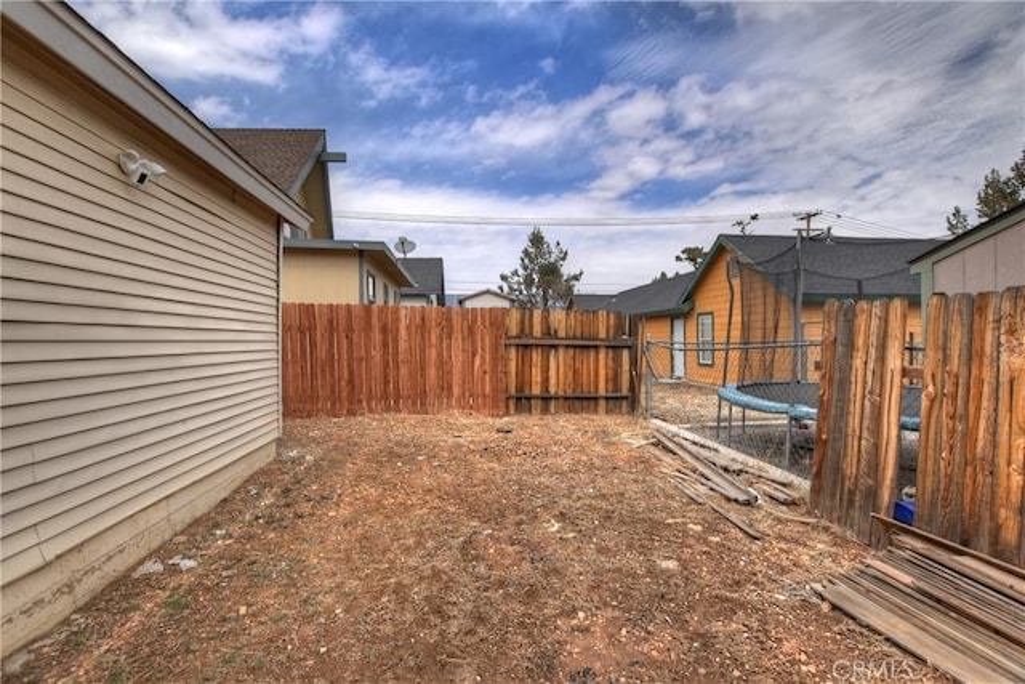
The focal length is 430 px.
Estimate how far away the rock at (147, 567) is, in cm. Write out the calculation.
Edges: (132, 573), (164, 567)
Actual size ≈ 19.3 cm
Size in the image = √((164 - 132)² + (573 - 567)²) = 33 px
Distance from the camera = focal length × actual size / size in the image = 430 × 19.3 / 33 = 251.5 cm
